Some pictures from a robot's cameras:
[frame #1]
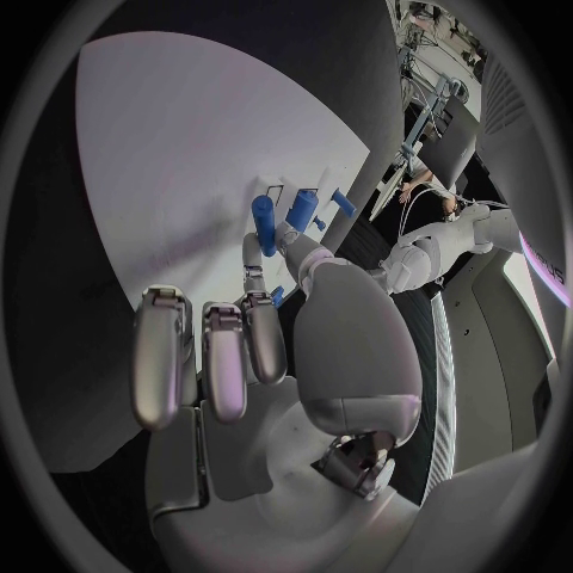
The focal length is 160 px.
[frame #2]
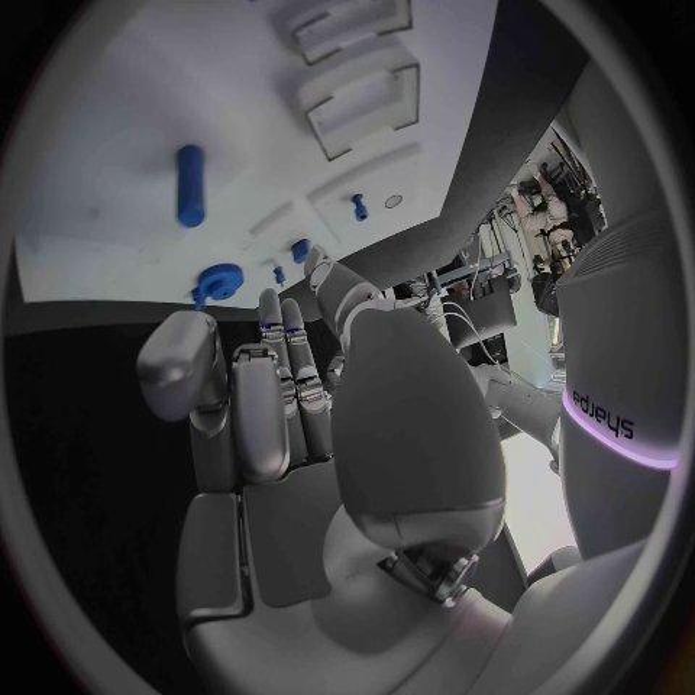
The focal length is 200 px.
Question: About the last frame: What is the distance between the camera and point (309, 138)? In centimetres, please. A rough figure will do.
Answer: Point (309, 138) sits about 11 centimeters away.

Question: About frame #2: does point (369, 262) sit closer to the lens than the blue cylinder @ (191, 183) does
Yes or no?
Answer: No

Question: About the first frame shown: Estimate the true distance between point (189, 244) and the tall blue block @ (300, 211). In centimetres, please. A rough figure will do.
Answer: About 10 centimeters apart.

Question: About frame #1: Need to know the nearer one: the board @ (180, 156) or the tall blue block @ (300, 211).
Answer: The board is closest.

